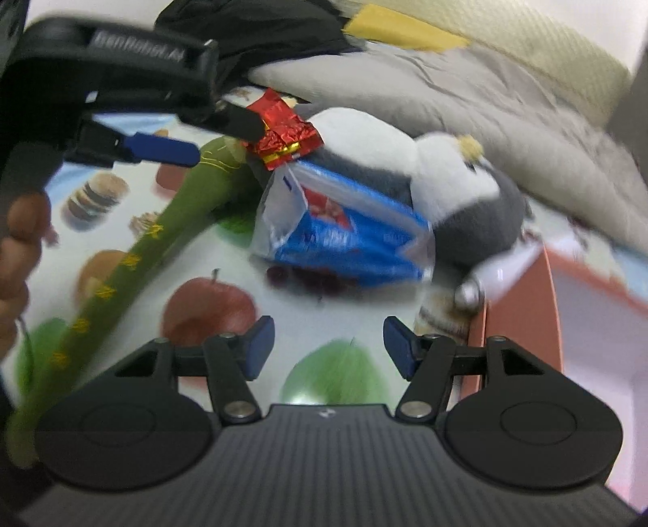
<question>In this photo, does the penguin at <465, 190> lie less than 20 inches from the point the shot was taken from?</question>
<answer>yes</answer>
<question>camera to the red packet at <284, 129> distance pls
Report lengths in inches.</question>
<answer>9.4 inches, roughly.</answer>
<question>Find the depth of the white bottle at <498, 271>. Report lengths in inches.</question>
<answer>It's roughly 10.4 inches from the lens.</answer>
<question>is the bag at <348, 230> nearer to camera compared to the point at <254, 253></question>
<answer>yes</answer>
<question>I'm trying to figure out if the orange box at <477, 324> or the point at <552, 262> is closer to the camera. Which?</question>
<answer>That would be the point at <552, 262>.</answer>
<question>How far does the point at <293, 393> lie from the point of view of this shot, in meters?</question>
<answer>The point at <293, 393> sits about 0.211 meters away.</answer>
